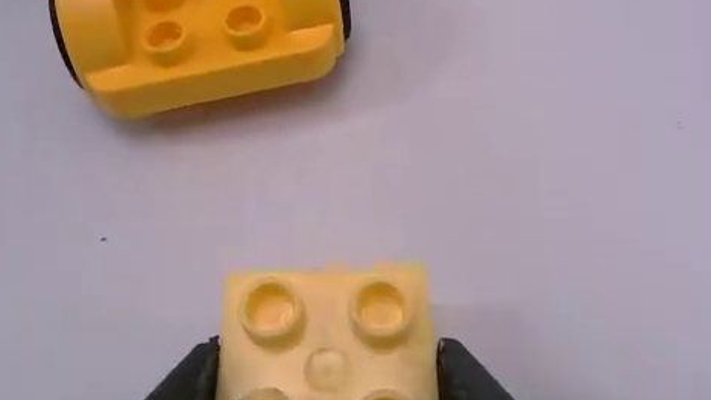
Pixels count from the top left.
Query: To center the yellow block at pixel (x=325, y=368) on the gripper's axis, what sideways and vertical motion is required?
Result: 0.0 inches to the left; 0.3 inches up.
